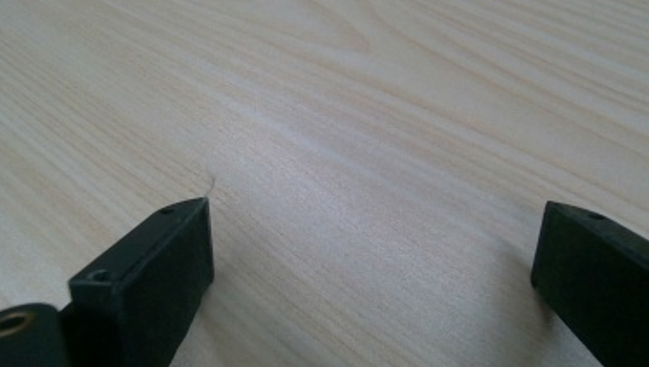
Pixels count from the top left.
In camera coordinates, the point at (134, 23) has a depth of fifteen centimetres.
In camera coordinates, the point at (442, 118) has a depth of thirteen centimetres.
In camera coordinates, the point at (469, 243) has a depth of ten centimetres.
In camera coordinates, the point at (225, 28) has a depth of fifteen centimetres.
